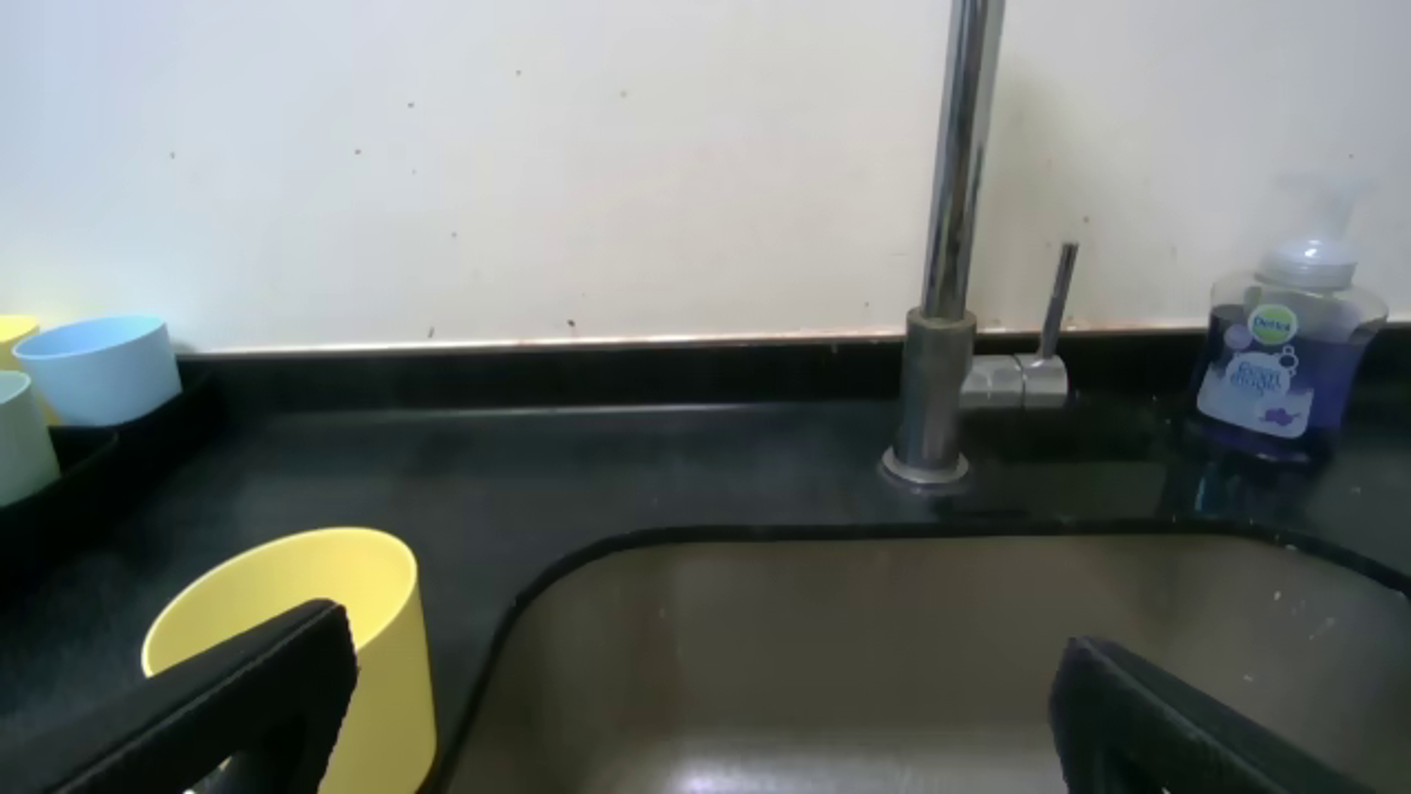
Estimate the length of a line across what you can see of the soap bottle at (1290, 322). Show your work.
True span ≈ 14.6 cm
Edges: (1239, 449), (1339, 204)
Span in the image = √((1339 - 1239)² + (449 - 204)²) = 265 px
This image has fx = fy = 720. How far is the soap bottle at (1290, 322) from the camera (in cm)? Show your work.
Distance = focal length · true span / span in the image = 720 · 14.6 / 265 = 39.7 cm
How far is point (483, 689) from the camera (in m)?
0.292
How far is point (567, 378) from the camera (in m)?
0.495
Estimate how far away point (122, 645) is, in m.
0.321
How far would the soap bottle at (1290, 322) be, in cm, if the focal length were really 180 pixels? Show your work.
Distance = focal length · true span / span in the image = 180 · 14.6 / 265 = 9.9 cm
